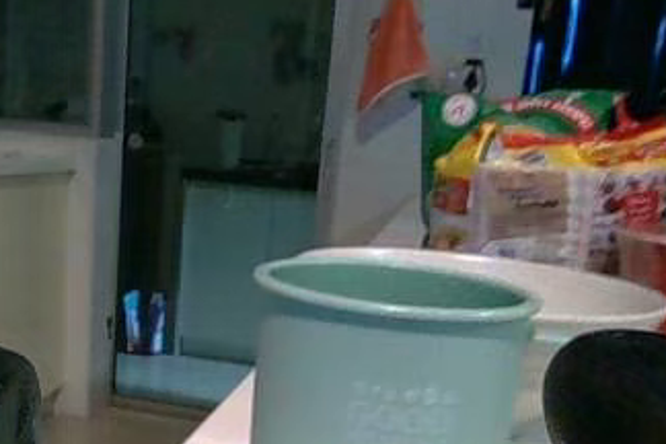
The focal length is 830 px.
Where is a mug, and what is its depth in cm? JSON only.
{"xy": [389, 422], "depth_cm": 22.5}
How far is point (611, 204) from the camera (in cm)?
52.1
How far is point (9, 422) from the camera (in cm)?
9.0
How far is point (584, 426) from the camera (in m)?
0.093
